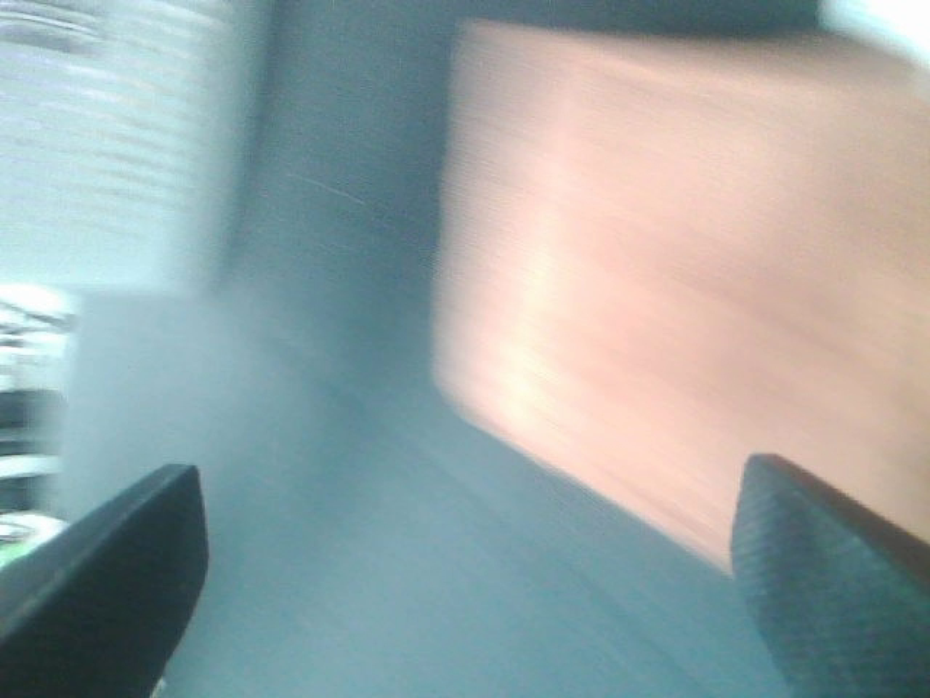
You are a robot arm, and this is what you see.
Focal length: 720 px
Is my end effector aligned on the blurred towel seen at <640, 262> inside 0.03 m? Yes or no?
no
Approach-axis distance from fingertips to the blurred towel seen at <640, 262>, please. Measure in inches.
4.8 in more.
